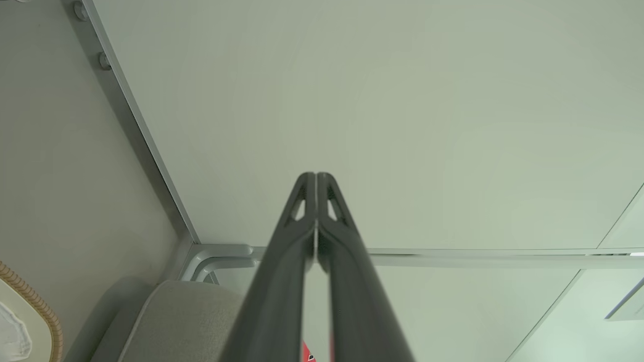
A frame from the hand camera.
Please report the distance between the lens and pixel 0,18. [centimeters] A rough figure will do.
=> 39
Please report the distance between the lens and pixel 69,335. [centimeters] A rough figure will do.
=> 52
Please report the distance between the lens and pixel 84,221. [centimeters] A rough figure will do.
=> 56
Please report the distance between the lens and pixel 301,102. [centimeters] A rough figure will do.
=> 58
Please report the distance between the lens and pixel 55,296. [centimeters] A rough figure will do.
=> 50
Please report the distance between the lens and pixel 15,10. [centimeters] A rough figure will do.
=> 41
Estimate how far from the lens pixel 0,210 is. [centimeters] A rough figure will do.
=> 41
